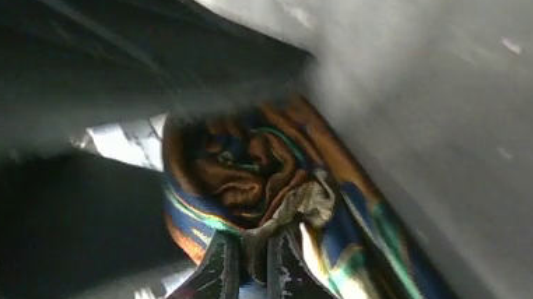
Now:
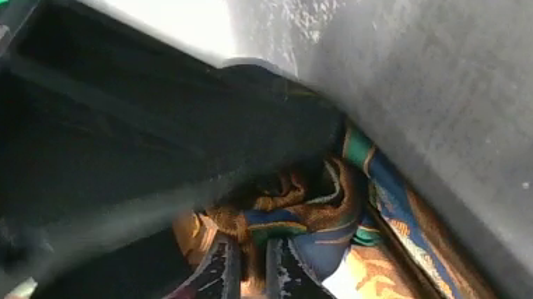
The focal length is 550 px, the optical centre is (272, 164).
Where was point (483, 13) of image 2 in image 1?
out of view
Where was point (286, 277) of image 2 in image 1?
on the gripper
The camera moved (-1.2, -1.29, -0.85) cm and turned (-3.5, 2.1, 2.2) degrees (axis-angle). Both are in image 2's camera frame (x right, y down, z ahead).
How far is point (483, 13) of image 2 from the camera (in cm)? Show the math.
Same point in image 1: out of view, so can't triangulate
Depth by eye ≈ 9.0 cm
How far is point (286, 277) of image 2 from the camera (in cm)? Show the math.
Same point in image 1: it moves with the camera, so can't triangulate
Depth by eye ≈ 10.5 cm
